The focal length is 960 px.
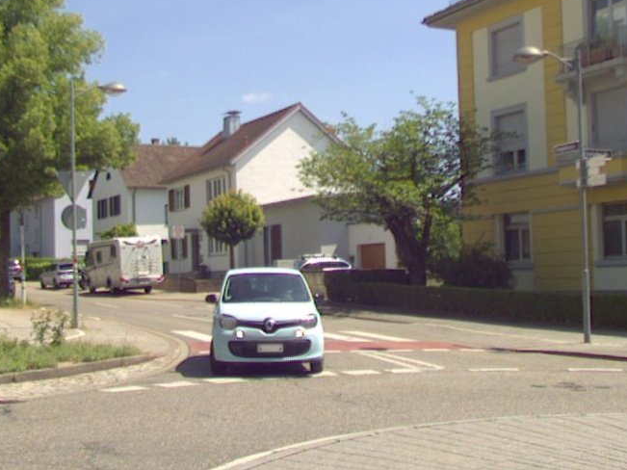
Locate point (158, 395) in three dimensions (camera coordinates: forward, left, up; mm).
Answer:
(11804, 1937, -1939)

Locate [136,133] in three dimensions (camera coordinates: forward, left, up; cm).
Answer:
(3552, 667, 369)

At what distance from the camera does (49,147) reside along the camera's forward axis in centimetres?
3189

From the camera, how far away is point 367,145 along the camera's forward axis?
34261 mm

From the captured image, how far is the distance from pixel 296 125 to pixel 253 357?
42.3m

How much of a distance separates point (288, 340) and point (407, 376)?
6.00 feet

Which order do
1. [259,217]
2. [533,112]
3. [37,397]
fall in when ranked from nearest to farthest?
1. [37,397]
2. [533,112]
3. [259,217]

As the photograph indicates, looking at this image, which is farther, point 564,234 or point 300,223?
point 300,223

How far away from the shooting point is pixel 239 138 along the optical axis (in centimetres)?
5942

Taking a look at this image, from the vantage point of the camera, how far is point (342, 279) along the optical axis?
31920 millimetres

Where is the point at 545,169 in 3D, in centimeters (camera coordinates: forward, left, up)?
(3245, -760, 213)

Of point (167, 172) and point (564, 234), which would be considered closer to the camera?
point (564, 234)

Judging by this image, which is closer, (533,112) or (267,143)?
(533,112)

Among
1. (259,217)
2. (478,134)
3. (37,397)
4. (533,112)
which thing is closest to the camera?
(37,397)

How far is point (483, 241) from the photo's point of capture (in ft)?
115

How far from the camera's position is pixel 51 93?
33.5 meters

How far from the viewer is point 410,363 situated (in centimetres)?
1609

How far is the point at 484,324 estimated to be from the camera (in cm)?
2517

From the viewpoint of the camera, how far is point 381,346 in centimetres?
1980

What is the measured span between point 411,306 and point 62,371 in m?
16.5

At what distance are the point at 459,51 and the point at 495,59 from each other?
6.06 ft

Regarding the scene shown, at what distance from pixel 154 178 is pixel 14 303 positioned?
40065 mm

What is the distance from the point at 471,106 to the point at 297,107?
823 inches
